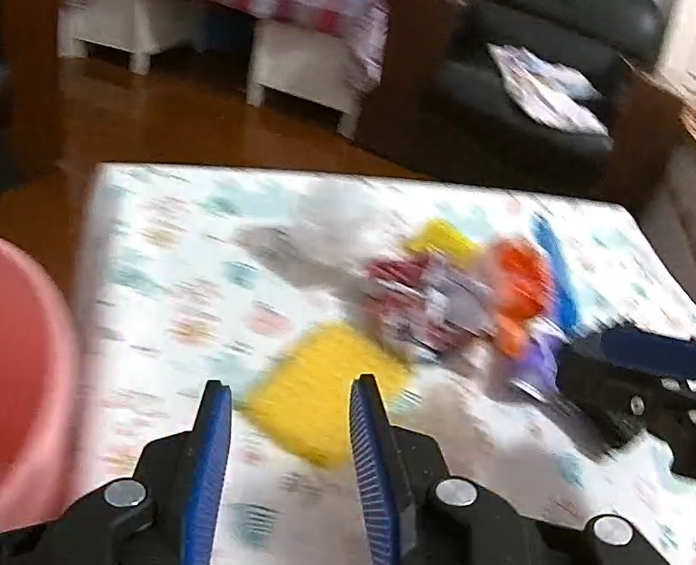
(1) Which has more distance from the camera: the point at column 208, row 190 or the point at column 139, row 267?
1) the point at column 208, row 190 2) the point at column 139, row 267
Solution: 1
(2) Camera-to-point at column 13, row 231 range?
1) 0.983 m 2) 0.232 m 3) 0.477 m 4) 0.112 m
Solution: 1
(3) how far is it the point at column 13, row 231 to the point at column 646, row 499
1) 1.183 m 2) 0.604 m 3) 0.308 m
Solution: 1
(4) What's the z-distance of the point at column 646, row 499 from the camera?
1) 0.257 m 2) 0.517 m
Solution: 1
